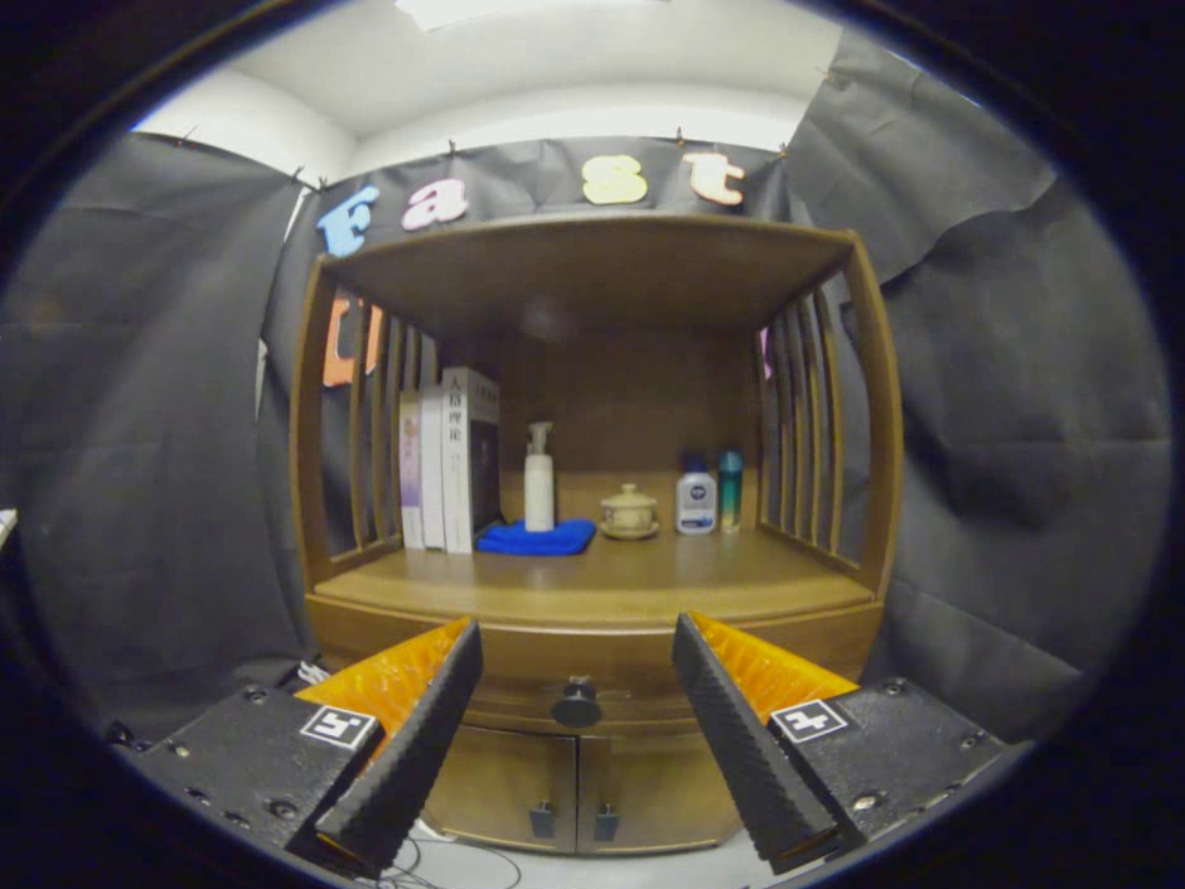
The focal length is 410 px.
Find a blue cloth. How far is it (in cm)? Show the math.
Position in the image: (507, 540)
Edges: (478, 541), (591, 536)
Span in pixels = √((591 − 478)² + (541 − 536)²) = 113 px
Physical span ≈ 15.2 cm
Distance = focal length × physical span ÷ span in pixels = 410 × 15.2 ÷ 113 = 55.2 cm
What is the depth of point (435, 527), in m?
0.511
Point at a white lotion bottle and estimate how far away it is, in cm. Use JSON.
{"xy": [541, 464], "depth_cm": 61.2}
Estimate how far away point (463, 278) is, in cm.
41.1
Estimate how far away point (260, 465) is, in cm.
92.5
